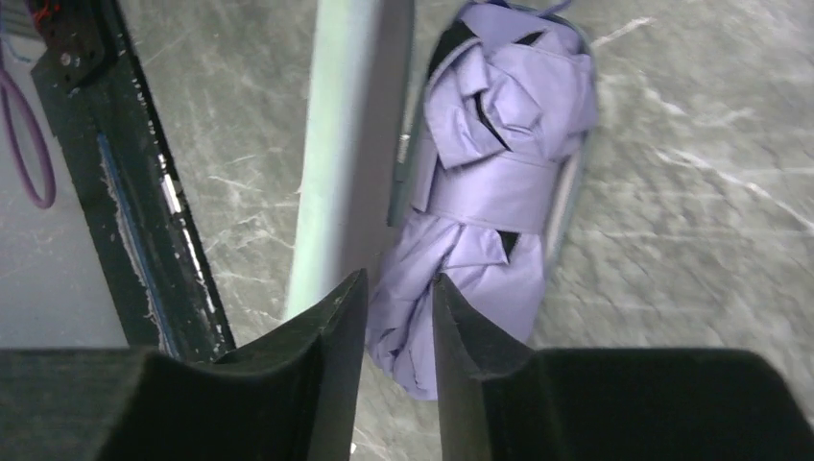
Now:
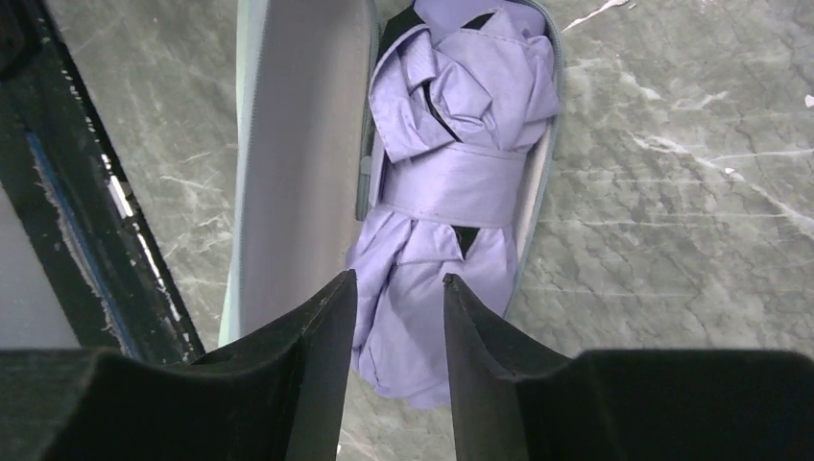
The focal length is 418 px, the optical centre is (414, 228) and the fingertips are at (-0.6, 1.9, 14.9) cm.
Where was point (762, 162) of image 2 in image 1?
[789, 179]
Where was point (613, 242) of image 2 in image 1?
[634, 254]
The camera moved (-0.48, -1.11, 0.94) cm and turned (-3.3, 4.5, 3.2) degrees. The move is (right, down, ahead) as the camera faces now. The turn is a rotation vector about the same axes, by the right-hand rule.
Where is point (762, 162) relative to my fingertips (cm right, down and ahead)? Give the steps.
Match in image 1: (789, 179)
Lens distortion: small
With the camera's turn undone = (789, 179) rotated by (3.3, -4.5, -3.2) degrees = (733, 139)
Disparity in x = 733 − 762 = -29 px
Pixels from centre = 733 − 414 = 319 px
Depth = (focal length × move right − pixels from centre × move ahead) ÷ disparity = (418 × (-0.48) − 319 × 0.94) ÷ (-29) = (-200.64 − 299.86) ÷ (-29) = -500.5 ÷ (-29) = 17.3 cm
Right of the camera ≈ 14.6 cm
Down from the camera ≈ -2.8 cm
Offset = (right, down, depth) − fingertips = (14.6, -2.8, 17.3) − (-0.6, 1.9, 14.9) = (15.2, -4.7, 2.4) cm
Is that point where the fingertips would close? no
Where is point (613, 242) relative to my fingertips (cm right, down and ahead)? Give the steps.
Match in image 1: (634, 254)
Lens distortion: small
With the camera's turn undone = (634, 254) rotated by (3.3, -4.5, -3.2) degrees = (594, 218)
Disparity in y = 218 − 242 = -24 px
Pixels from centre = 218 − 228 = -10 px
Depth = (focal length × move down − pixels from centre × move ahead) ÷ disparity = (418 × (-1.11) − (-10) × 0.94) ÷ (-24) = (-463.98 − (-9.4)) ÷ (-24) = -454.58 ÷ (-24) = 18.9 cm
Right of the camera = (x − centre x) × depth ÷ focal length = (613 − 414) × 18.9 ÷ 418 = 9.0 cm
Down from the camera = (y − centre y) × depth ÷ focal length = (242 − 228) × 18.9 ÷ 418 = 0.6 cm
Offset = (right, down, depth) − fingertips = (9.0, 0.6, 18.9) − (-0.6, 1.9, 14.9) = (9.6, -1.3, 4.0) cm
Is that point where the fingertips would close? no
